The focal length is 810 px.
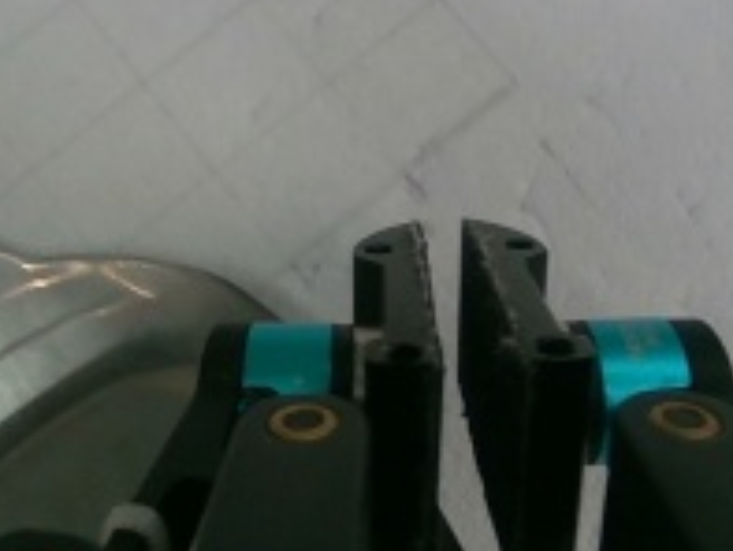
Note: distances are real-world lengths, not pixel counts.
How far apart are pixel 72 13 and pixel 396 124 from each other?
0.191 ft

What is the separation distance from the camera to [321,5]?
136mm

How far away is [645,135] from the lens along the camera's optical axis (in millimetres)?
134

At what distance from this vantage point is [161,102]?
0.134 m

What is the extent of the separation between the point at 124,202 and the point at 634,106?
3.39 inches

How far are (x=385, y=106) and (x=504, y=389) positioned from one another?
0.067 metres

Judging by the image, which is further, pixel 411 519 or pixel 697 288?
pixel 697 288

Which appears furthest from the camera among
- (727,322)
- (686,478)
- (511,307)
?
(727,322)

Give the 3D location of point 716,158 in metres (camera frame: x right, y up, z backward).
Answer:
(0.058, 0.019, -0.134)

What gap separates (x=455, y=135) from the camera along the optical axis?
0.440 feet

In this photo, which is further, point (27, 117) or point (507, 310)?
point (27, 117)

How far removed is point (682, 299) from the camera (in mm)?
132

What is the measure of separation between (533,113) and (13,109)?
0.087 m

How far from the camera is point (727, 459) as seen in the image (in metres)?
0.064

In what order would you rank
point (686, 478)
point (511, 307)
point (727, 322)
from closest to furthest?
point (686, 478), point (511, 307), point (727, 322)

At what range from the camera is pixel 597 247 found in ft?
0.435

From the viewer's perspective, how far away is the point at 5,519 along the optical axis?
0.350 feet

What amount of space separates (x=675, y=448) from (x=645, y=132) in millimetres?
81

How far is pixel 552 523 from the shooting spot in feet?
0.257

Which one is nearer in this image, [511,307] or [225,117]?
[511,307]

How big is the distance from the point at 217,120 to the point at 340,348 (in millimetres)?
65

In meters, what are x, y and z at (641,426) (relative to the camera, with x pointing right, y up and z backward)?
(0.023, -0.013, -0.068)

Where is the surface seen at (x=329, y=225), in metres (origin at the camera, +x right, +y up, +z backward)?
(-0.006, 0.008, -0.133)
